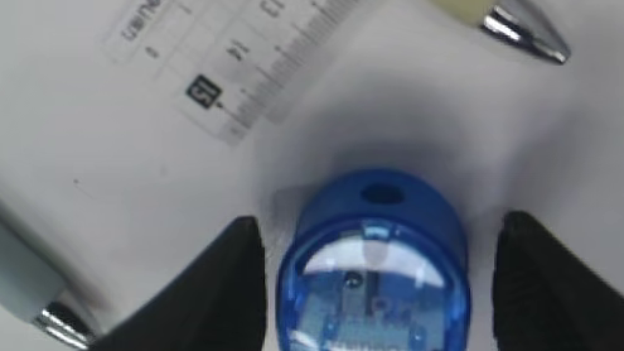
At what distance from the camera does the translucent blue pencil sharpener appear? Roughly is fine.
around 11cm
